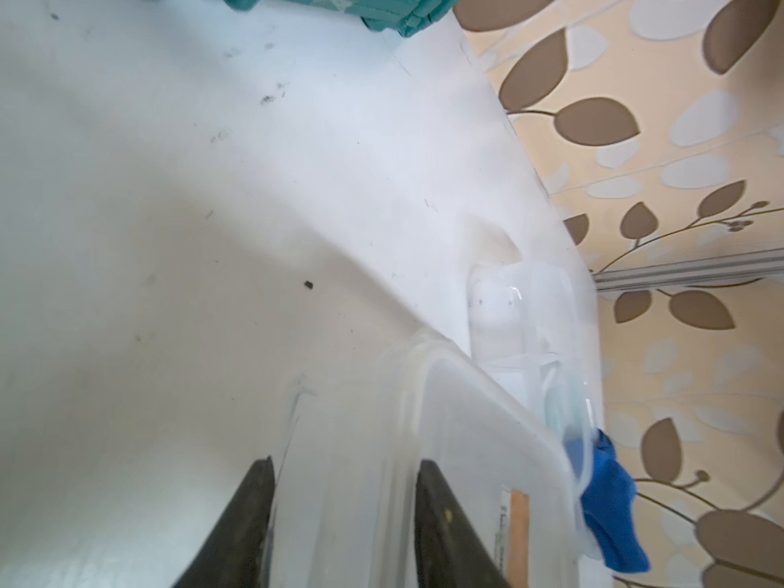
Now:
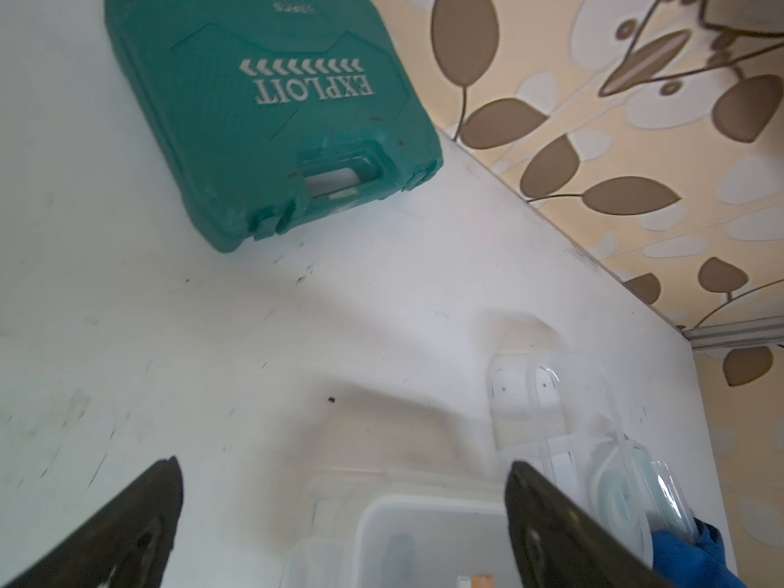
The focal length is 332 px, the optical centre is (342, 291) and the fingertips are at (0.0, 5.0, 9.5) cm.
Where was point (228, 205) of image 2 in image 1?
out of view
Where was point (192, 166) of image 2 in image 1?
out of view
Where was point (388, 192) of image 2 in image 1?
[383, 19]
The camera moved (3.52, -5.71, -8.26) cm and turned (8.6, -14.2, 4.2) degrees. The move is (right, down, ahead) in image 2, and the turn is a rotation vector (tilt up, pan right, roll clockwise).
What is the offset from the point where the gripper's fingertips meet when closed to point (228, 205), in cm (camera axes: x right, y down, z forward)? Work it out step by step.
Match in image 1: out of view, so can't triangulate
Depth by eye ≈ 20.4 cm
Right of the camera ≈ -7.0 cm
Down from the camera ≈ -4.9 cm
Offset = (right, down, depth) − fingertips = (-7.0, -4.9, 20.4) − (0.0, 5.0, 9.5) = (-7.0, -9.9, 10.9) cm
Between the fingers? no
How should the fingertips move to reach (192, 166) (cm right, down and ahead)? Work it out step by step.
Match in image 1: out of view, so can't triangulate
Depth by eye ≈ 20.2 cm
Right of the camera ≈ -9.2 cm
Down from the camera ≈ -7.1 cm
Offset = (right, down, depth) − fingertips = (-9.2, -7.1, 20.2) − (0.0, 5.0, 9.5) = (-9.2, -12.1, 10.7) cm
Between the fingers? no
